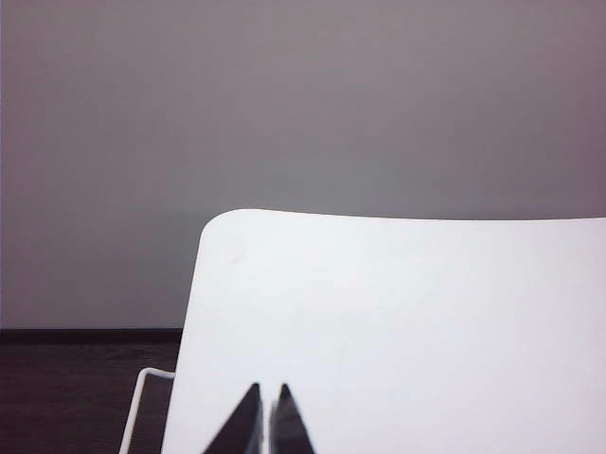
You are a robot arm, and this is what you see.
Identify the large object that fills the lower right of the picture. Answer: It is a white table with a smooth top and a rounded corner.
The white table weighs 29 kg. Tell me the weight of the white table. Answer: 29 kg
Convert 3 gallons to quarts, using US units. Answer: Three US gallons equal 12 quarts.
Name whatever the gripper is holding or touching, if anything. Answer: Nothing visible
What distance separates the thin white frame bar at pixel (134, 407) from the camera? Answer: The depth of the thin white frame bar at pixel (134, 407) is 330 mm.
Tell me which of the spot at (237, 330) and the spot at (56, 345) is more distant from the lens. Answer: Ranking the spot at (237, 330) and the spot at (56, 345) by depth, the farther comes out as the spot at (56, 345).
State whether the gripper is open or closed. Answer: Closed, or nearly so
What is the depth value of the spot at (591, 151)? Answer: From the look of it, the spot at (591, 151) is 844 mm from the camera.
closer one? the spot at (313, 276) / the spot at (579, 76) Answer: Of the two, the spot at (313, 276) and the spot at (579, 76), the one nearest the camera is the spot at (313, 276).
